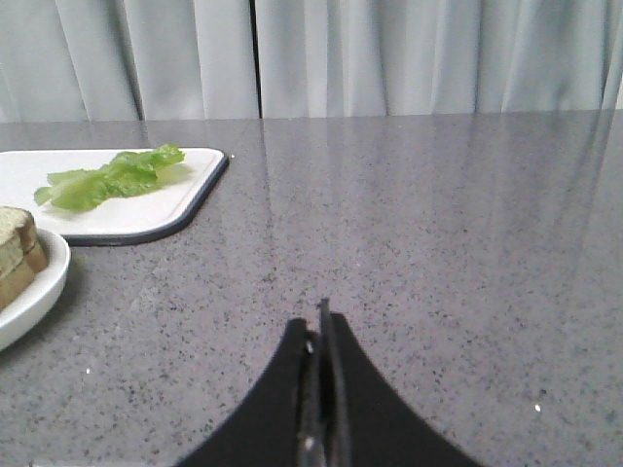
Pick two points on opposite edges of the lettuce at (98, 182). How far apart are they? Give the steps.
Actual size ≈ 14.1 cm
Endpoints: (36, 201), (183, 157)
Size in pixels = √((183 - 36)² + (201 - 157)²) = 153 px
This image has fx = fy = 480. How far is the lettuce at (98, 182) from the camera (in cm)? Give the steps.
Distance from the camera = focal length · actual size / size in pixels = 480 · 14.1 / 153 = 44.2 cm
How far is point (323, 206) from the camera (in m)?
0.442
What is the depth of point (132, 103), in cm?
77.1
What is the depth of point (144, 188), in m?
0.471
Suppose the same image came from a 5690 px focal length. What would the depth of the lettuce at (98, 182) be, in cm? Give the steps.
Distance from the camera = focal length · actual size / size in pixels = 5690 · 14.1 / 153 = 524.4 cm
